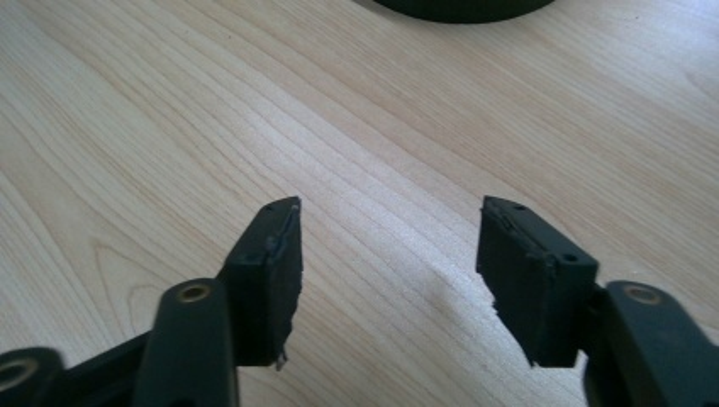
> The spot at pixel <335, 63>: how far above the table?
0.0cm.
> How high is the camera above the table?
14.8cm.
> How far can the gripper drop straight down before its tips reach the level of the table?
4.0cm.
